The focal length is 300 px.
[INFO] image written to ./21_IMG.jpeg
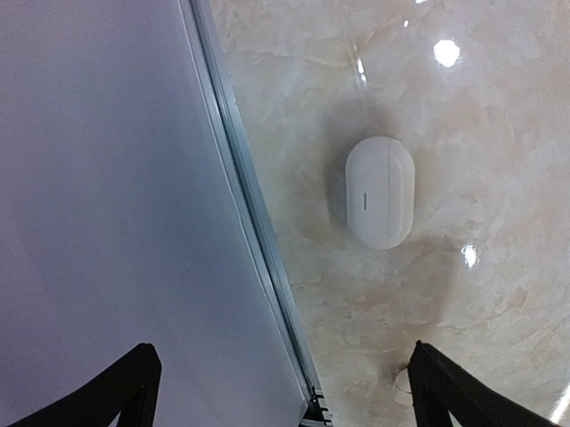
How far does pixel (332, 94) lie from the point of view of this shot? 17.1 centimetres.
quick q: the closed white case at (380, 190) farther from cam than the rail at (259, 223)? Nope.
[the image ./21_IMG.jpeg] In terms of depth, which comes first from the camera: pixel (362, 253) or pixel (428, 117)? Pixel (428, 117).
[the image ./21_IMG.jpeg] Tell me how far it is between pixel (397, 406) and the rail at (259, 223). 23.4 centimetres.
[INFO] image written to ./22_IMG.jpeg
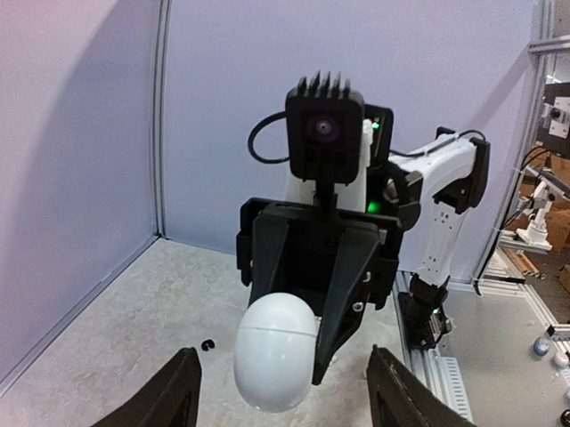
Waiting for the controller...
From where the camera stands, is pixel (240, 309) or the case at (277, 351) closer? The case at (277, 351).
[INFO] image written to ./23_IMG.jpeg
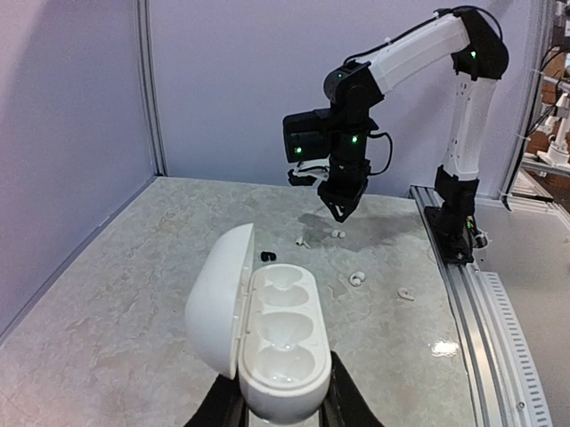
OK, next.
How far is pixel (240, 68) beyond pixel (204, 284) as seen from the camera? 62.1 centimetres.
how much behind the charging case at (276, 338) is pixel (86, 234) 51.1 centimetres.
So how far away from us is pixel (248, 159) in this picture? 82.6 centimetres.
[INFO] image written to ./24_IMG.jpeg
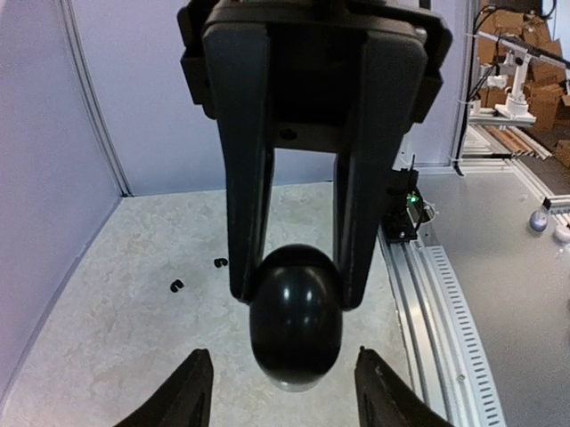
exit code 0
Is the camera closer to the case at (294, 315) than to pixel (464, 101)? Yep.
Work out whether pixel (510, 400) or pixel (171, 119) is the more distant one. Pixel (171, 119).
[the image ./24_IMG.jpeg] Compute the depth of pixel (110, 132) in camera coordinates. 79.5 centimetres.
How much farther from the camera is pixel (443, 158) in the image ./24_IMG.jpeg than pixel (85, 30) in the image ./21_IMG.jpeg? 65.5 centimetres.
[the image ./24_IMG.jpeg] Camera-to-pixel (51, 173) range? 58.9 centimetres.
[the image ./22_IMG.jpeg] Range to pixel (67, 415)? 32.8 centimetres.
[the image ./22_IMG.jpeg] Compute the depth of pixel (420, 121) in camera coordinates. 68.9 centimetres.
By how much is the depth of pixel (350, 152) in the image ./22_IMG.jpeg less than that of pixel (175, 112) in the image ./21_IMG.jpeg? 6.5 centimetres.
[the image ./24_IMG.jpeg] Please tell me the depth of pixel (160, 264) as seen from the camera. 60.7 centimetres.
